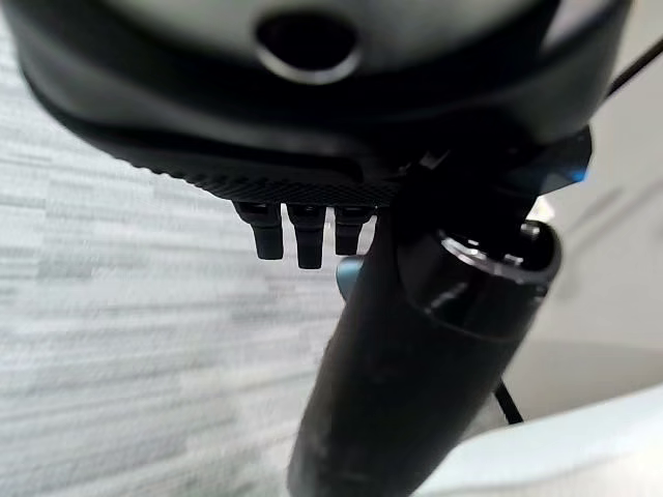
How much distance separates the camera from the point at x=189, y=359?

55.3 centimeters.

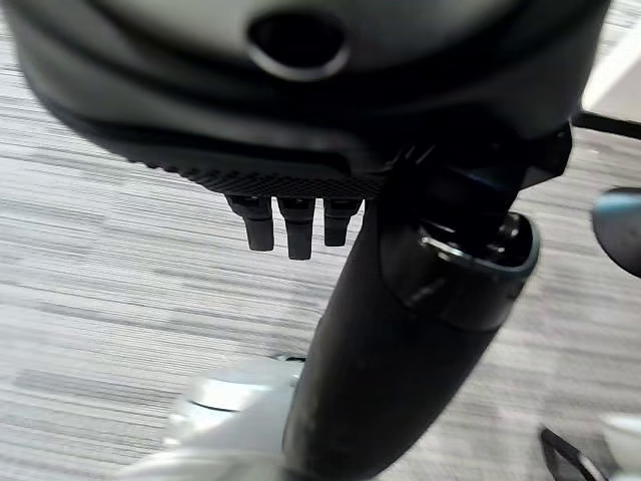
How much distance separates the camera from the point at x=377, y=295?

8.2 centimeters.

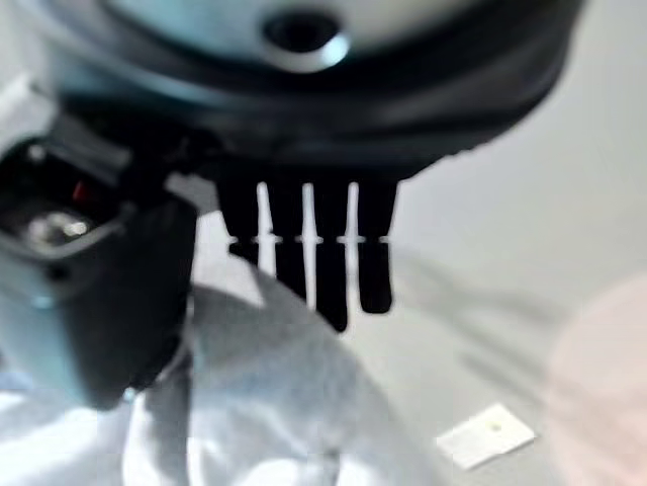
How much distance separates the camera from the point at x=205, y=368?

10.0 centimeters.

